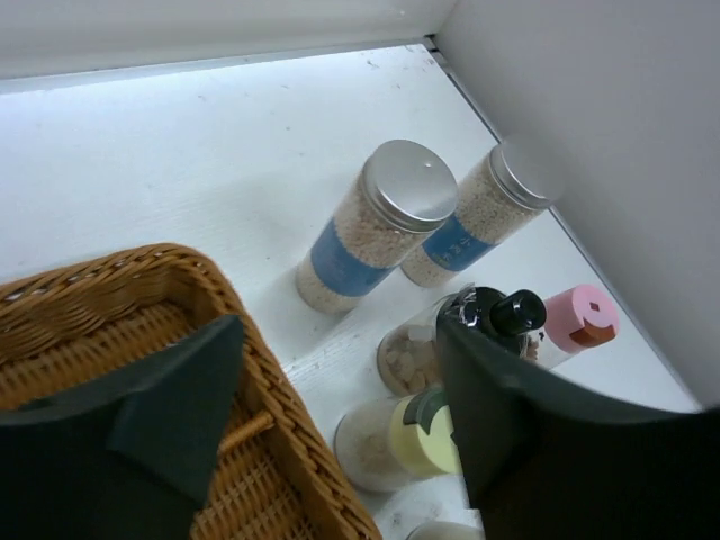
Question: From where the camera stands, is the bottle located at (583, 317) or the silver cap located at (408, 185) closer? Return JSON.
Answer: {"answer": "silver cap"}

Question: How wide is the silver cap located at (408, 185), so I know how far to open the claw? (in meters) A rough figure will do. Return JSON.
Answer: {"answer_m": 0.05}

Question: The wicker tray is how far from the camera? (in meters) A rough figure will do. Return JSON.
Answer: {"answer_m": 0.26}

